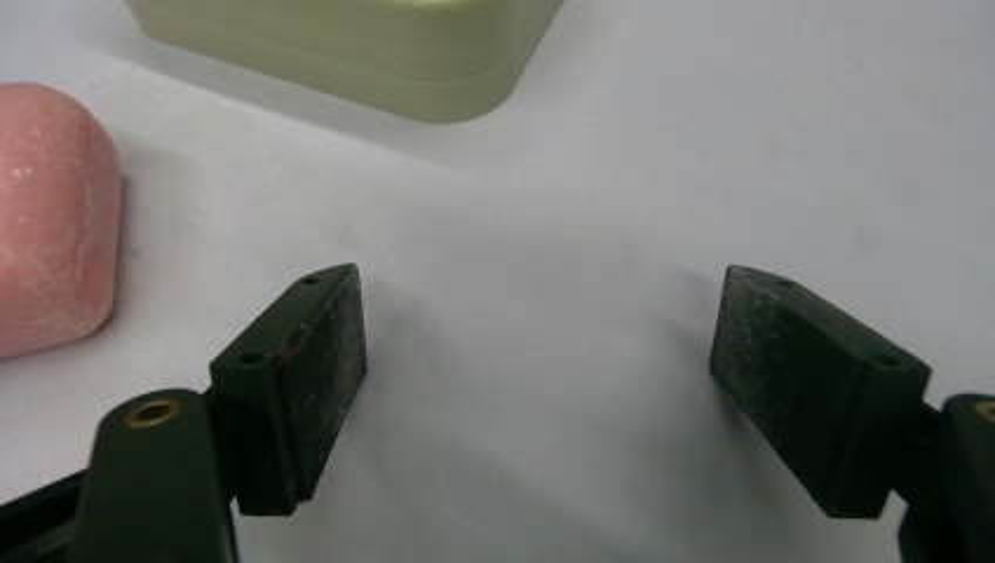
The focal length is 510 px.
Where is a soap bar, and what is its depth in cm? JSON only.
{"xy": [45, 221], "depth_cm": 9.2}
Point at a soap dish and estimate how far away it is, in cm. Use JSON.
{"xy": [388, 55], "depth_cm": 12.1}
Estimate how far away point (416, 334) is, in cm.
10.7
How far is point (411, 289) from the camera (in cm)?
11.2
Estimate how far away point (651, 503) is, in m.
0.09
